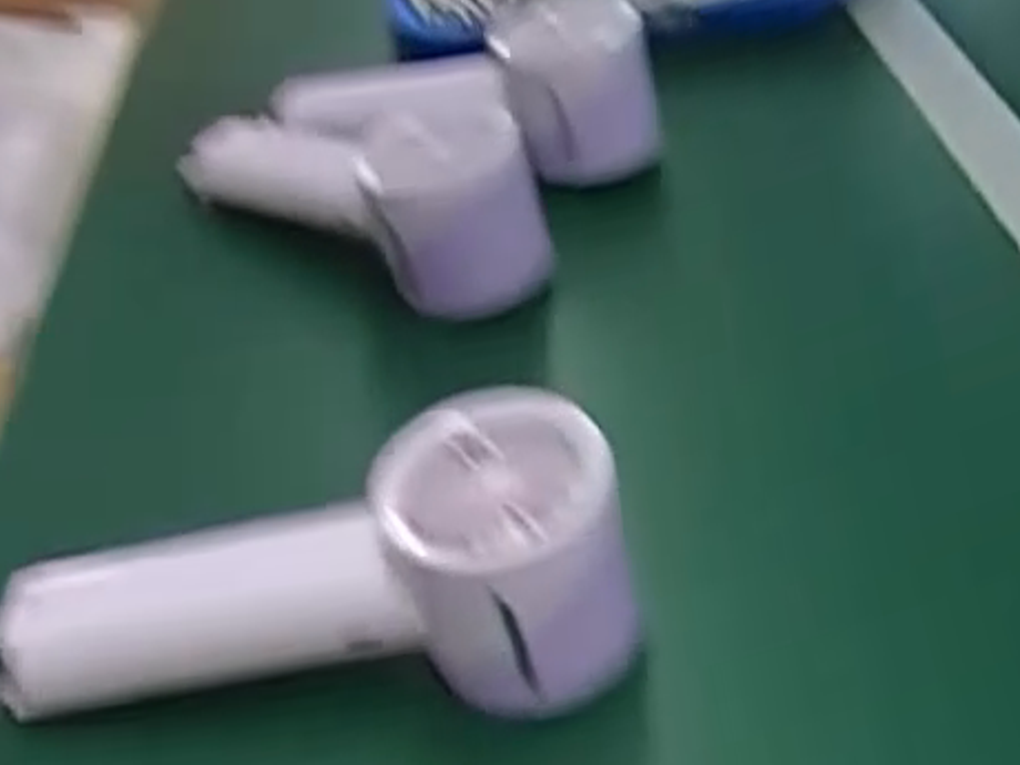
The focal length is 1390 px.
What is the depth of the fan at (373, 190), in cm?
57.9
